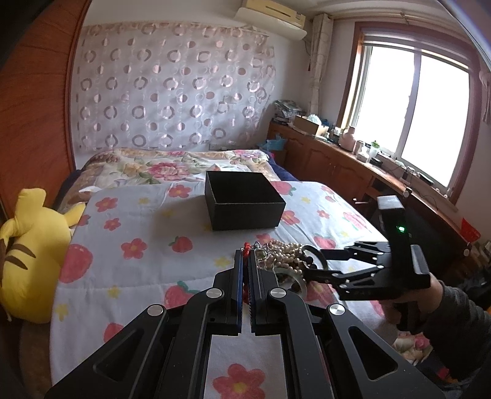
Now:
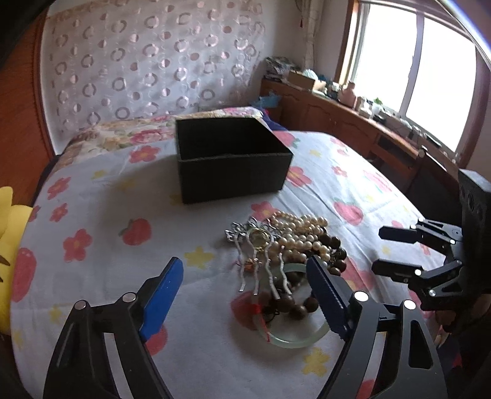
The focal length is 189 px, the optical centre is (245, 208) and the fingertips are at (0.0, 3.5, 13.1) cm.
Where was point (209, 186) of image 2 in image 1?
[231, 221]
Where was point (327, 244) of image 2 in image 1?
[304, 260]
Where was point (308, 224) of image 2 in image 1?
[292, 248]
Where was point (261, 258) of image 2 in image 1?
[261, 265]
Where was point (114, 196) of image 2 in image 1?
[160, 219]
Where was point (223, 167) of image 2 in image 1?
[242, 211]
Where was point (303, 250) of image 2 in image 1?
[288, 262]
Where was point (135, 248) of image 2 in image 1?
[181, 254]
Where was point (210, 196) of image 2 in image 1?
[230, 227]
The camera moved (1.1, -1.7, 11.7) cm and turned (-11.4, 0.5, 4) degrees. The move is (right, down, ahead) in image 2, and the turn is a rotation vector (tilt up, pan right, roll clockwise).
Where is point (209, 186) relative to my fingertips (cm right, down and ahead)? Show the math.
In image 1: (231, 221)
Lens distortion: small
With the camera's turn undone = (231, 221) rotated by (11.4, -0.5, -4) degrees = (229, 184)
Parallax in x = 229 − 209 = 20 px
Pixels from centre = 229 − 245 = -16 px
Depth = (focal length × move right − pixels from centre × move ahead) ÷ parallax = (189 × 1.1 − (-16) × 11.7) ÷ 20 = (207.9 − (-187.2)) ÷ 20 = 395.1 ÷ 20 = 19.8 cm
Right of the camera = (x − centre x) × depth ÷ focal length = (209 − 245) × 19.8 ÷ 189 = -3.8 cm
Down from the camera = (y − centre y) × depth ÷ focal length = (186 − 208) × 19.8 ÷ 189 = -2.3 cm
Offset = (right, down, depth) − fingertips = (-3.8, -2.3, 19.8) − (0.0, 3.5, 13.1) = (-3.8, -5.8, 6.7) cm
Between the fingers? no
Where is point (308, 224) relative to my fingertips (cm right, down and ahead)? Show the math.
In image 1: (292, 248)
Lens distortion: small
With the camera's turn undone = (292, 248) rotated by (11.4, -0.5, -4) degrees = (291, 207)
Parallax in x = 291 − 308 = -17 px
Pixels from centre = 291 − 245 = 46 px
Depth = (focal length × move right − pixels from centre × move ahead) ÷ parallax = (189 × 1.1 − 46 × 11.7) ÷ (-17) = (207.9 − 538.2) ÷ (-17) = -330.3 ÷ (-17) = 19.4 cm
Right of the camera ≈ 6.8 cm
Down from the camera ≈ 1.7 cm
Offset = (right, down, depth) − fingertips = (6.8, 1.7, 19.4) − (0.0, 3.5, 13.1) = (6.8, -1.8, 6.3) cm
Between the fingers? no
